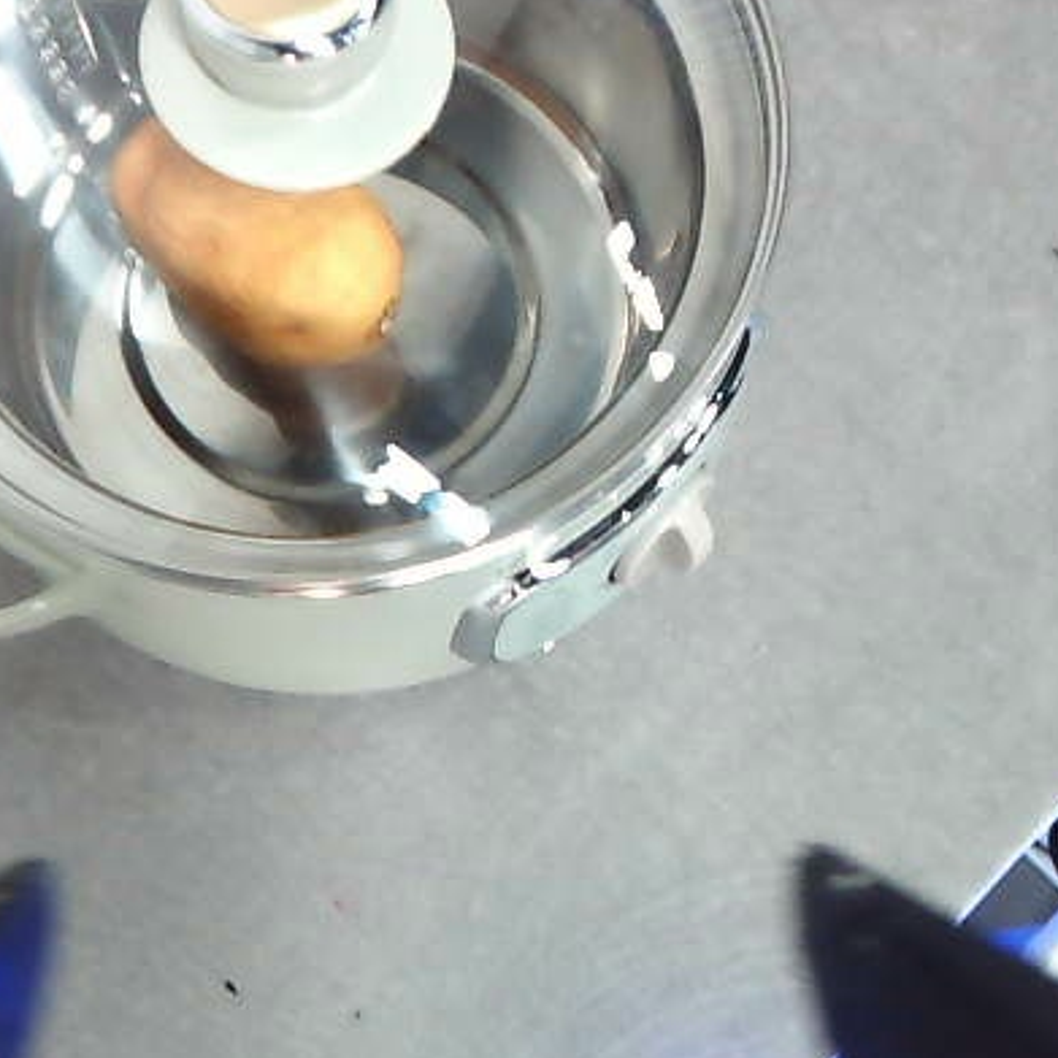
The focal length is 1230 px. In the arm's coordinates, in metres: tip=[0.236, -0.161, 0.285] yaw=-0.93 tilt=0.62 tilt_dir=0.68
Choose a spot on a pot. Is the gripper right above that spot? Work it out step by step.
Pot: at (323, 626)
Spot straight below the gripper: (447, 946)
Gap right in the picture ≈ -0.030 m
Gap up in the picture ≈ 0.077 m
Picture right, in the arm's axes = (cos(yaw), sin(yaw)) = (cos(-0.93), sin(-0.93)) = (0.598, -0.802)
Picture up, in the arm's axes = (-sin(yaw), cos(yaw)) = (0.802, 0.598)
Move = gap right × picture right + gap up × picture up = -0.030 × (0.598, -0.802) + 0.077 × (0.802, 0.598) = (0.044, 0.070) m
New position = tip + move = (0.236, -0.161) + (0.044, 0.070) = (0.280, -0.091) m
Length of the move = √(0.044² + 0.070²) = 0.083 m
Lined up (within 0.02 m)? 0.083 ≥ 0.02, so no
